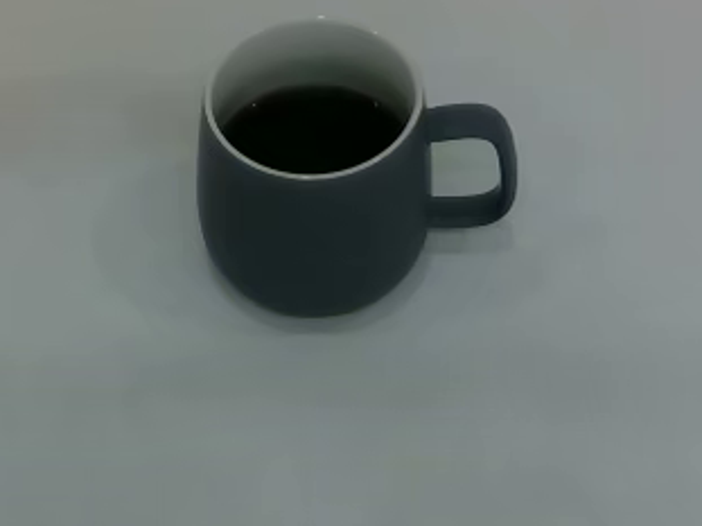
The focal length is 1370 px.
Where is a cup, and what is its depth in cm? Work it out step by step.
Pixel: (312, 244)
Edges: (258, 35), (410, 267)
Apparent size = sqrt((410 - 258)**2 + (267 - 35)**2) = 277 px
Actual size ~ 10.9 cm
Distance from the camera = focal length * actual size / apparent size = 1370 * 10.9 / 277 = 53.9 cm
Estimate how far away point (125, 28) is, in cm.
64.1
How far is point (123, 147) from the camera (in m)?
0.60
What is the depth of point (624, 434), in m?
0.54
